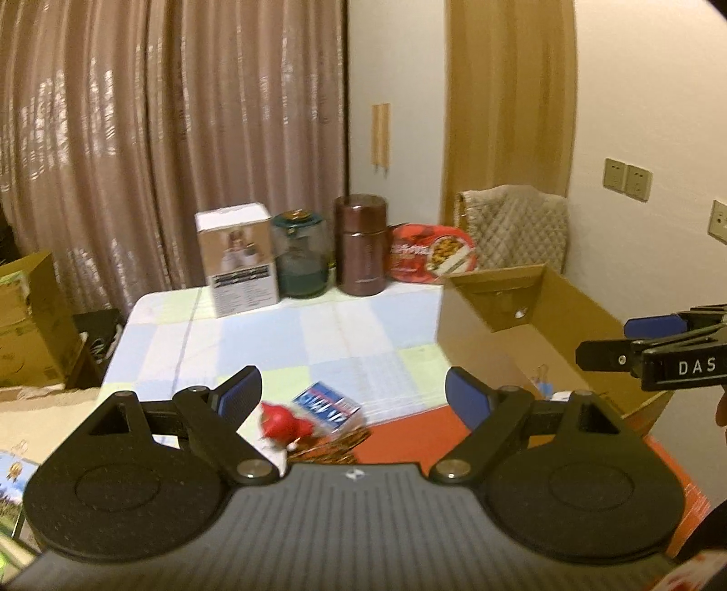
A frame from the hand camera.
Q: If each had a box made to fit it snugly and you swapped their boxes, which would not fit in its new box, the cardboard box at x=236, y=245 or the red figurine?
A: the cardboard box
Q: To drag the cardboard box at x=236, y=245 toward the centre of the photo, which way should it be pulled, right or left?
A: right
Q: If your backpack had only a little room left, which would be harder to squeeze in: the red figurine or the cardboard box at x=236, y=245?
A: the cardboard box
